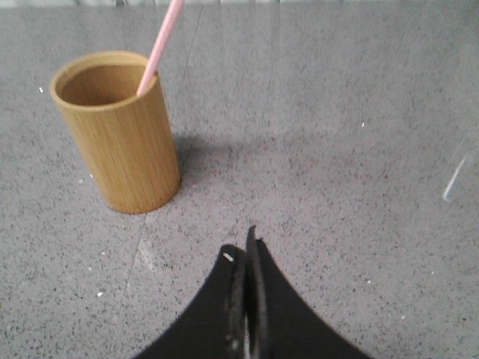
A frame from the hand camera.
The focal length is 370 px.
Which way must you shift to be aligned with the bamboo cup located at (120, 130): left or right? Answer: Left
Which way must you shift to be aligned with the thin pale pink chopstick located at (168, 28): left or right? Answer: Left
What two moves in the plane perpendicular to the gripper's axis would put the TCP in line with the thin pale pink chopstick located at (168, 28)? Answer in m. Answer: Left by 0.053 m / up by 0.073 m
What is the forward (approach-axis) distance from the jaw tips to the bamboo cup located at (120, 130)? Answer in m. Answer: 0.175 m
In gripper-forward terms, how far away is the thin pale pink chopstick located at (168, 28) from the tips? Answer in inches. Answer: 7.2 in
